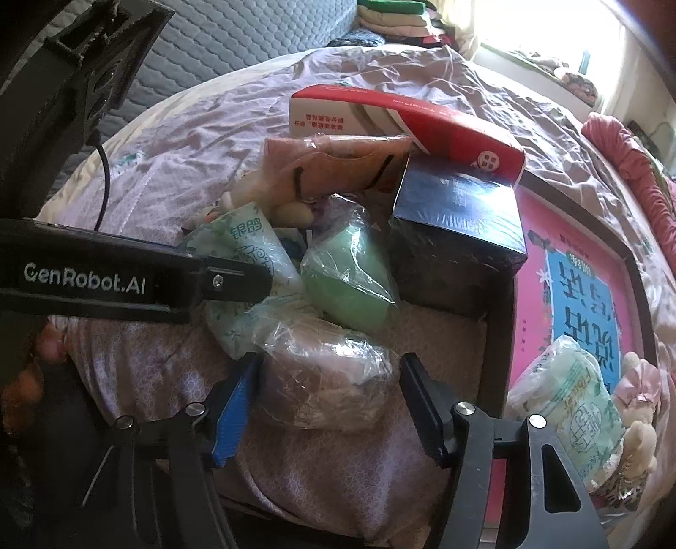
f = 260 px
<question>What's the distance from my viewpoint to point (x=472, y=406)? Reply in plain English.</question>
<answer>Along the camera's viewing axis, point (x=472, y=406) is 7.1 cm out.</answer>
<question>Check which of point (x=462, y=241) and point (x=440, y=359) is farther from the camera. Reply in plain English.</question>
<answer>Ranking point (x=462, y=241) and point (x=440, y=359) by depth, the farther comes out as point (x=440, y=359).</answer>
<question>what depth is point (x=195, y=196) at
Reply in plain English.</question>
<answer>Measured from the camera, point (x=195, y=196) is 19.5 cm away.</answer>
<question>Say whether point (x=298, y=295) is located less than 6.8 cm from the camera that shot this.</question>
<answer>no</answer>
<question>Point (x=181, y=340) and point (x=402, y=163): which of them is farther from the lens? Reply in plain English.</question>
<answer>Ranking point (x=181, y=340) and point (x=402, y=163) by depth, the farther comes out as point (x=402, y=163).</answer>
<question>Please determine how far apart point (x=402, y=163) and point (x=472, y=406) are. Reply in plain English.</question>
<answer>Going straight from point (x=402, y=163) to point (x=472, y=406) covers 14.7 cm.</answer>
